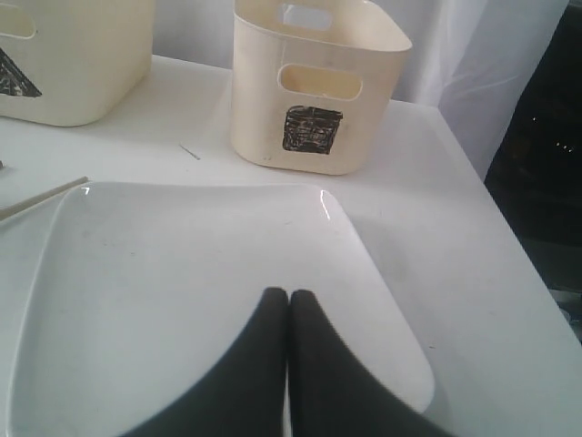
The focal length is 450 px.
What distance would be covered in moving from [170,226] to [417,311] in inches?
8.58

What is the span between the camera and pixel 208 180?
18.08 inches

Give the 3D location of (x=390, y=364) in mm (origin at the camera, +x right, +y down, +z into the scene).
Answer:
(69, 113, 307)

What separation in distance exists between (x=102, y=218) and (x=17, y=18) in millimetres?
191

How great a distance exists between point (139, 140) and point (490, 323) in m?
0.391

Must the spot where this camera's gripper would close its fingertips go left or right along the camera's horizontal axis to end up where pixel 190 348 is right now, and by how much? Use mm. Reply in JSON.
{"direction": "left", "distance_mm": 65}

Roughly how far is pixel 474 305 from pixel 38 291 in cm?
33.2

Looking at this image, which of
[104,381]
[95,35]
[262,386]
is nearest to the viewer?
[262,386]

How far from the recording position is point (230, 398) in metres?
0.068

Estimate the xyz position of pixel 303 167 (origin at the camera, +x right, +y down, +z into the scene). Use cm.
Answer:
(1.5, -3.5, 49.7)

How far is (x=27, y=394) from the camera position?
0.255 meters

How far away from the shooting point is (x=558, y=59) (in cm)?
84.1

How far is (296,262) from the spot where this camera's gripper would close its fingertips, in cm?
25.8

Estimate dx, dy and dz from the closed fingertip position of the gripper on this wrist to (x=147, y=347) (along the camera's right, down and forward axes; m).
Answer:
(-0.091, 0.064, 0.172)

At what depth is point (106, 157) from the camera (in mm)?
461

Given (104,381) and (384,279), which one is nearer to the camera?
(104,381)

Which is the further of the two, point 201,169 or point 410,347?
point 201,169

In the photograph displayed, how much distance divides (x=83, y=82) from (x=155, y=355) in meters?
0.295

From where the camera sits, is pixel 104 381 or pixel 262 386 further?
pixel 104 381

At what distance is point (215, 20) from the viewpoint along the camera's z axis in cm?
72.5

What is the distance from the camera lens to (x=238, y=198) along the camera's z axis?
1.409ft

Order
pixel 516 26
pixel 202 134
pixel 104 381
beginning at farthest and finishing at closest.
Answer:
pixel 516 26, pixel 202 134, pixel 104 381

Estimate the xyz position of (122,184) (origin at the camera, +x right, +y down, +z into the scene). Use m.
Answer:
(-0.151, -0.014, 0.408)

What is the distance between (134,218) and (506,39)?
2.063 ft

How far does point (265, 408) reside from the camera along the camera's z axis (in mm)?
65

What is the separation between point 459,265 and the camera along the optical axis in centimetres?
41.4

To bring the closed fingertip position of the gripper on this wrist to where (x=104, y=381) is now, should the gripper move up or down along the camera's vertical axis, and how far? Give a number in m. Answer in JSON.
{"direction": "down", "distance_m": 0.076}
